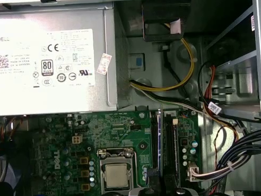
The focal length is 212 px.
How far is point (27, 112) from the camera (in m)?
0.156
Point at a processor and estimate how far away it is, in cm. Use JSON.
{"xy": [116, 175], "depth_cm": 28.8}
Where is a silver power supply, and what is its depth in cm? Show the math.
Location: (43, 60)
Endpoints: (50, 7), (54, 113)
Size in pixels = √((54 − 50)² + (113 − 7)²) = 106 px
Real size ≈ 7.9 cm
Distance from the camera = focal length × real size ÷ size in pixels = 212 × 7.9 ÷ 106 = 15.8 cm
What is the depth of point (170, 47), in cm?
30.8
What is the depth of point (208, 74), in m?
0.300
